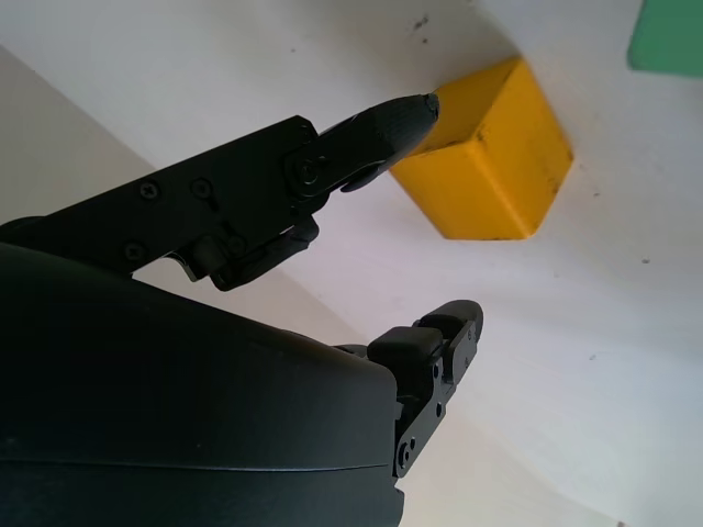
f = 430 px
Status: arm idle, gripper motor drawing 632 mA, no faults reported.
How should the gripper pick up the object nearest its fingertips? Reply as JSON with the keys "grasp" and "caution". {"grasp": "turn to line the fingers up with two opposite flat sides, then close evenly", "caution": "avoid pushing it with a fingertip before the fingers are around it"}
Tell me which of the spot at column 375, row 23 and the spot at column 557, row 367 sits nearer to the lens. The spot at column 375, row 23.
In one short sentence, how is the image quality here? The image is a little soft, but the main shapes are easy to make out.
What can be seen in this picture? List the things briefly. Black gripper, yellow-orange block, part of a green object, pale surface
How much distance separates the camera from the green block near column 670, row 32? 3.1 inches.
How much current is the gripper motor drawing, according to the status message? 632 mA
